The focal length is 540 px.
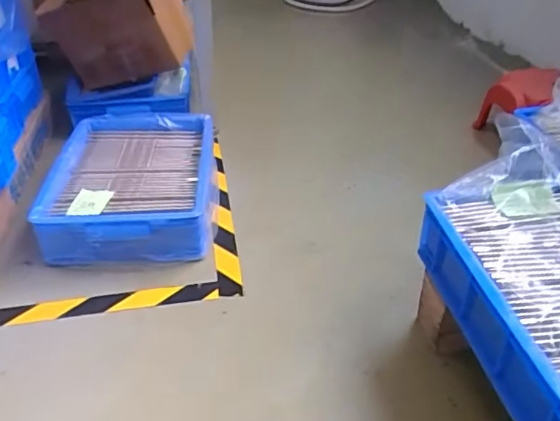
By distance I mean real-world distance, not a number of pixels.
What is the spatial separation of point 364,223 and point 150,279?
42.5 cm

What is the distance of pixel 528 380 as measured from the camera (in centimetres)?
59.2

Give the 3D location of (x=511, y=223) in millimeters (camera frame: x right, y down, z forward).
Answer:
(316, 18, 732)

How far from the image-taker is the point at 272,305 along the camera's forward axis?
0.93m

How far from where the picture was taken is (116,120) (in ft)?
4.27

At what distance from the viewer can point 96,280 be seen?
102.3cm

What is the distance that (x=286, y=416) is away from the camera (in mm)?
775

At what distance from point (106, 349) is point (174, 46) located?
863 mm

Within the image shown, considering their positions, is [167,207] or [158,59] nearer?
[167,207]

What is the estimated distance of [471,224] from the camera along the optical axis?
0.75m

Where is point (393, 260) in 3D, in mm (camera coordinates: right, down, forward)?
(201, 89, 948)

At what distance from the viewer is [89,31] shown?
140.7 cm

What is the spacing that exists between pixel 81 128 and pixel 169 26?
355 millimetres

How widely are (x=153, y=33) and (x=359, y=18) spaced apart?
135.2cm

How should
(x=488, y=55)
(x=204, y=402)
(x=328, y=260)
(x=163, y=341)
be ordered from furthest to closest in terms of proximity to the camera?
(x=488, y=55) → (x=328, y=260) → (x=163, y=341) → (x=204, y=402)

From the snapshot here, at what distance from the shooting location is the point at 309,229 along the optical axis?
1.07 metres

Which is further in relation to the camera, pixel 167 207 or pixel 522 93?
pixel 522 93

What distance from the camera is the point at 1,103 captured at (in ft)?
3.71

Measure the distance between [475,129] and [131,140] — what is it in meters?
0.93

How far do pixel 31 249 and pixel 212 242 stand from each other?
1.207ft

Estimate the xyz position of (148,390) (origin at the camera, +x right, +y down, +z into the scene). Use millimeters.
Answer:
(-197, 270, 807)

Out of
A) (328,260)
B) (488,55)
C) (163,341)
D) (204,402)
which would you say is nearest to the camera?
(204,402)

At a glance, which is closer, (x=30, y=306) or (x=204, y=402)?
(x=204, y=402)
